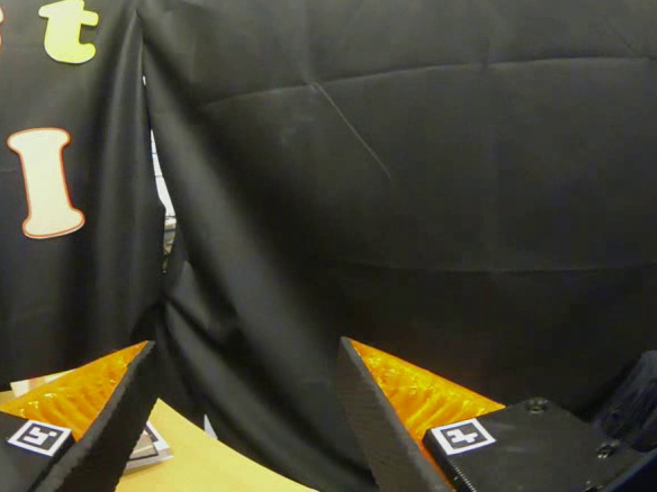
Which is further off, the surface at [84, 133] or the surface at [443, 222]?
surface at [84, 133]

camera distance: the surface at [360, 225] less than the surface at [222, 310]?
Yes

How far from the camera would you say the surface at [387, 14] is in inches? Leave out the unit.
19.1

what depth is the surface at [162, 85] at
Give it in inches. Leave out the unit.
31.0

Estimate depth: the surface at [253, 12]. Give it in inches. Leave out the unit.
23.7

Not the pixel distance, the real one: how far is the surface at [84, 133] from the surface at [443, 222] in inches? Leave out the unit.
34.4

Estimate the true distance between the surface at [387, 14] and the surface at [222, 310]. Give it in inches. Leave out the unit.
32.4

